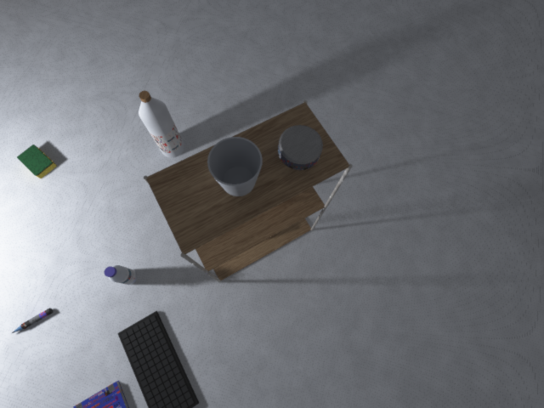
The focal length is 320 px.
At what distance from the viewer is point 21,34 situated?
1.368 metres

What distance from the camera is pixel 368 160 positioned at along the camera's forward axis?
1.222 meters

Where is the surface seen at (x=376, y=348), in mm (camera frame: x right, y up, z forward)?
(333, -460, 1007)

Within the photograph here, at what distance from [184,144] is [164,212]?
68.9 cm

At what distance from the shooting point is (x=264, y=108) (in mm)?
1284

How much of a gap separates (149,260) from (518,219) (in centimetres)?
132.9

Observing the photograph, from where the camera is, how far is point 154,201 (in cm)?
114.4

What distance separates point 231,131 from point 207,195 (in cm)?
69.6

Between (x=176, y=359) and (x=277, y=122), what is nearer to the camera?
(x=277, y=122)

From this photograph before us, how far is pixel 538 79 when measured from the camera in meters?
1.372

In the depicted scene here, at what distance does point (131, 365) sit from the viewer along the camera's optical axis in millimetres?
960

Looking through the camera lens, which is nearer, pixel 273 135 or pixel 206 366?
pixel 273 135

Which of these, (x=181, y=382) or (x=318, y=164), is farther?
(x=181, y=382)

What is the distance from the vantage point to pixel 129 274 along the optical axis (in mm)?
995

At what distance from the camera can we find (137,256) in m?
1.079

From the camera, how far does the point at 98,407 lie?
91.9cm

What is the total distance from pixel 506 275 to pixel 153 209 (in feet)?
4.108

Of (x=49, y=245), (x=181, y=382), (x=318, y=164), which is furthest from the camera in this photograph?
(x=49, y=245)

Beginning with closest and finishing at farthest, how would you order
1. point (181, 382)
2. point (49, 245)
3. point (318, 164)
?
point (318, 164), point (181, 382), point (49, 245)

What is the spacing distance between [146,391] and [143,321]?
0.196 metres

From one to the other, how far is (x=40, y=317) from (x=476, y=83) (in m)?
1.853

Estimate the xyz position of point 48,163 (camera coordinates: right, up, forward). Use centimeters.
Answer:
(-80.4, 14.5, 114.4)

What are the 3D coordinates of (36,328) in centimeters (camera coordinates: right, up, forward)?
(-73.9, -39.1, 99.7)
